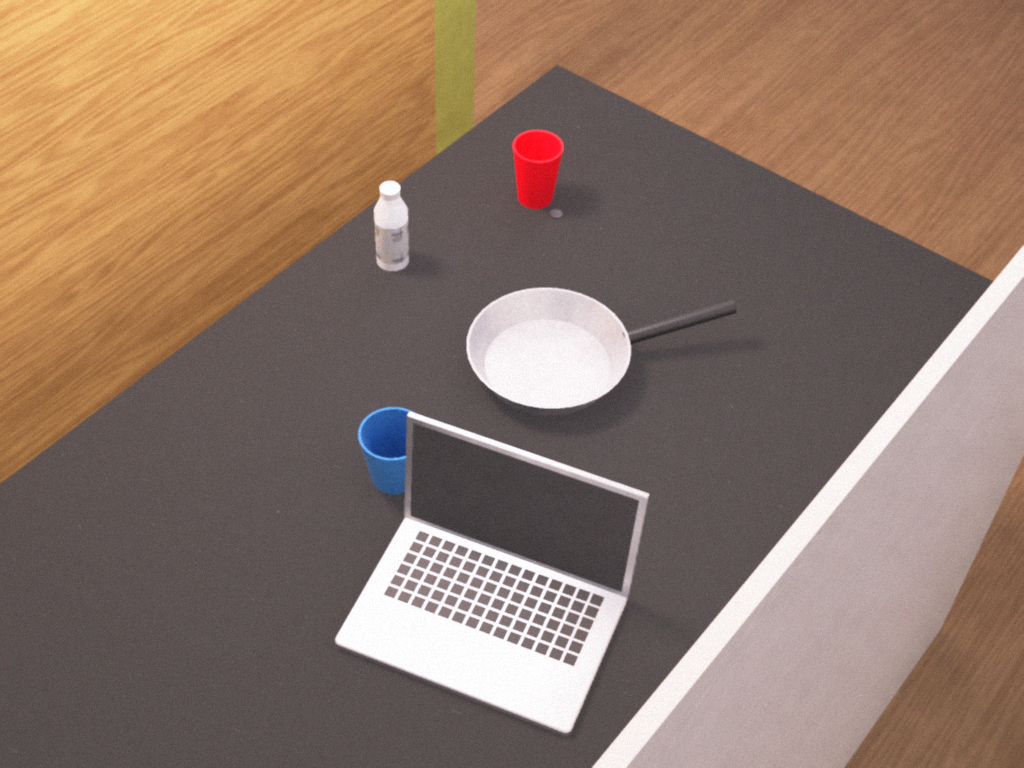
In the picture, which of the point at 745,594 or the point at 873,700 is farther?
the point at 873,700

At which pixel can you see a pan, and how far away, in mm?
[560,347], 2156 mm

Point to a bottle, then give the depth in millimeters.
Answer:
[391, 228], 2192 millimeters

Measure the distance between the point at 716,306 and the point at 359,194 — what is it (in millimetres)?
1004

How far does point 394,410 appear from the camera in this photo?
76.83 inches

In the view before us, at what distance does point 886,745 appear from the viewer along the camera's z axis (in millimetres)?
2725

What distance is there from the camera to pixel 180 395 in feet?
6.809

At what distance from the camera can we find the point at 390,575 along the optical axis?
186.8 centimetres

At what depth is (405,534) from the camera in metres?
1.911

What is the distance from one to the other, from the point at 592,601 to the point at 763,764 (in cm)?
29.1

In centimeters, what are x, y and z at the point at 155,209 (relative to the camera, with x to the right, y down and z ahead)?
(-59.7, -29.2, 241.0)

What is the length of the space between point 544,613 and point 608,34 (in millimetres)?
2736

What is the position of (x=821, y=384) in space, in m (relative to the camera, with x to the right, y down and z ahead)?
(0.458, 0.001, 2.129)

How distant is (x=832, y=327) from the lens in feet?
7.243

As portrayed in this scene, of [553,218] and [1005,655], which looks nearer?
[553,218]

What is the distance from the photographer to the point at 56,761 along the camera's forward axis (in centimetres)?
169.4

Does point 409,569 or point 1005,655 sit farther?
point 1005,655

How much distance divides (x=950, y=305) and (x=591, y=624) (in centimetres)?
83.8

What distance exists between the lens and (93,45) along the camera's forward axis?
2119 mm
